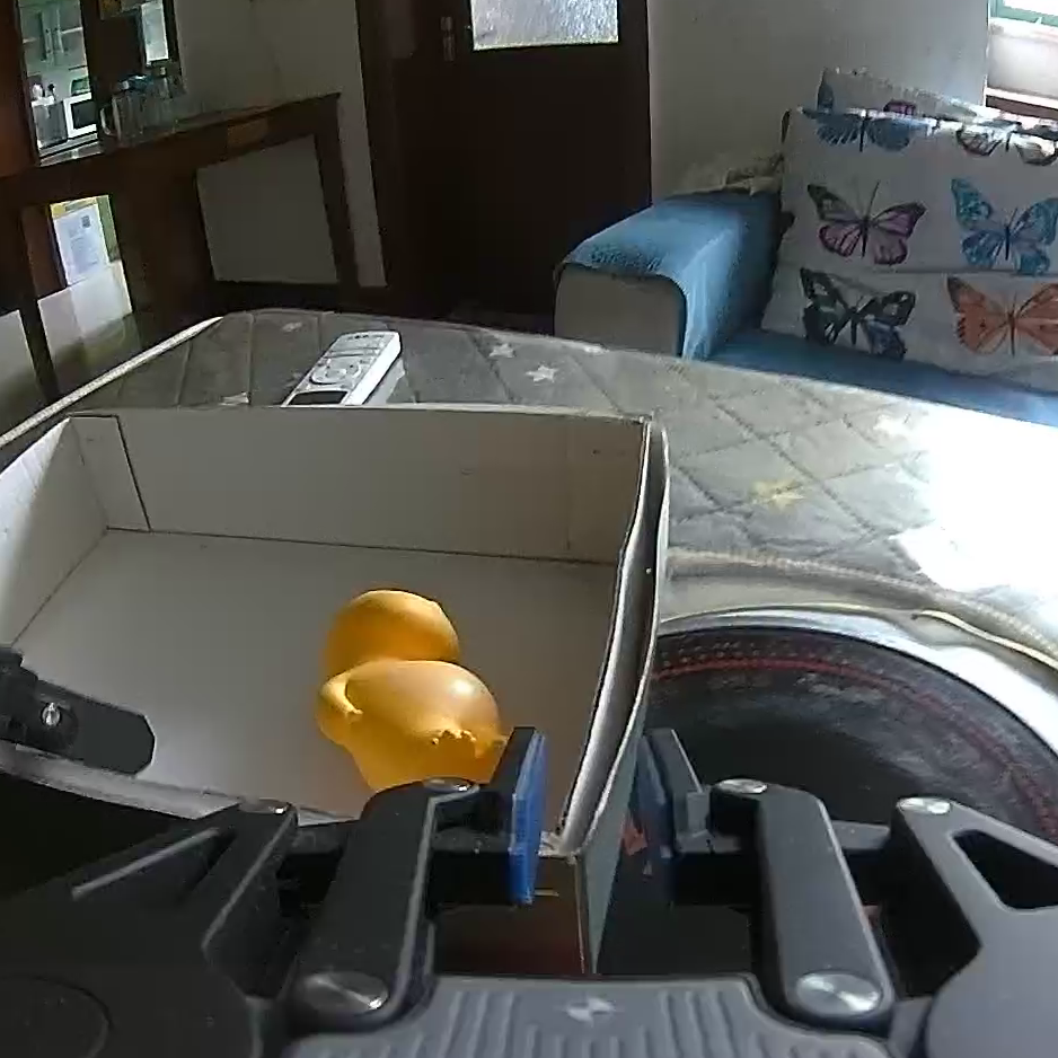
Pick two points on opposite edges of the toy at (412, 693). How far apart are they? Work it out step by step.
Real span ≈ 4.2 cm
Opposite edges: (331, 741), (460, 666)
Apparent span = √((460 − 331)² + (741 − 666)²) = 149 px
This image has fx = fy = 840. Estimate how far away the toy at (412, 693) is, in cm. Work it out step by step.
Depth = focal length × real span / apparent span = 840 × 4.2 / 149 = 23.7 cm
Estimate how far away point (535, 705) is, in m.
0.287
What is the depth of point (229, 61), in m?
2.160
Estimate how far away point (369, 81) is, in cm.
205.9
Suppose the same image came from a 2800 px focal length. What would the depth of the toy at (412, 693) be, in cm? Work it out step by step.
Depth = focal length × real span / apparent span = 2800 × 4.2 / 149 = 78.9 cm
